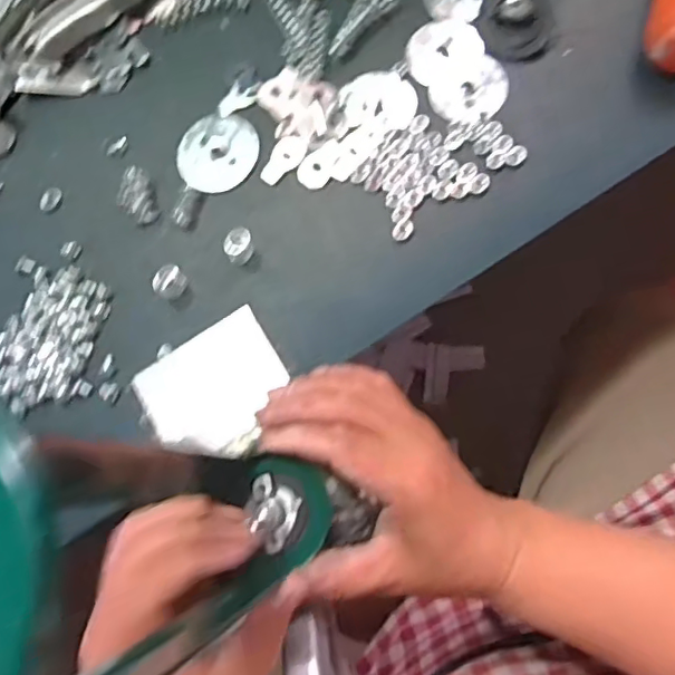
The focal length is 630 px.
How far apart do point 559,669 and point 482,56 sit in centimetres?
35.1

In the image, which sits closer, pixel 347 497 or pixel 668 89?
pixel 347 497

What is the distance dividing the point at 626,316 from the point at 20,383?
0.481 metres

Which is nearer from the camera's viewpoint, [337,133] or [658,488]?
[337,133]

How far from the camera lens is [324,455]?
0.300 meters

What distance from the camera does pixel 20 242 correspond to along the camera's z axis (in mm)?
374

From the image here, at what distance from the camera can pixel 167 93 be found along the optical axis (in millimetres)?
385

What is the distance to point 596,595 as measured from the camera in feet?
1.047

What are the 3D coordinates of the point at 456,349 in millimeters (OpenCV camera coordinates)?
(175, 7, 924)

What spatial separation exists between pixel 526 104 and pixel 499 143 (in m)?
0.031

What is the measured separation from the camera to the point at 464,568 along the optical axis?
0.311 m

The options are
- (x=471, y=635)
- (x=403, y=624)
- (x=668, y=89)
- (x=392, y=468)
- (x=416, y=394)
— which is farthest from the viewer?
(x=416, y=394)

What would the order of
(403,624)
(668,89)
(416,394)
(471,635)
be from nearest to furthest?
1. (668,89)
2. (471,635)
3. (403,624)
4. (416,394)

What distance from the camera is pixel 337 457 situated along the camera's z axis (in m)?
0.299

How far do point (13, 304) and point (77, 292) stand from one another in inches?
1.37

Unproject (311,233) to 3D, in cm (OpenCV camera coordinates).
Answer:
(-1.4, -6.4, 36.6)

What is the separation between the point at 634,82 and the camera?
0.364 meters

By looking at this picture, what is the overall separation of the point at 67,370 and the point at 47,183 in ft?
0.379

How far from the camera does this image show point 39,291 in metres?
0.367

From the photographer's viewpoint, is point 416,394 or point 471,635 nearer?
point 471,635

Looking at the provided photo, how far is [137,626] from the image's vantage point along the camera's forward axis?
245 mm

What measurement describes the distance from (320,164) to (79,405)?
18.9cm

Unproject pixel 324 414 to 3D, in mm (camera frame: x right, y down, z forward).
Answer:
(-5, 32, 305)
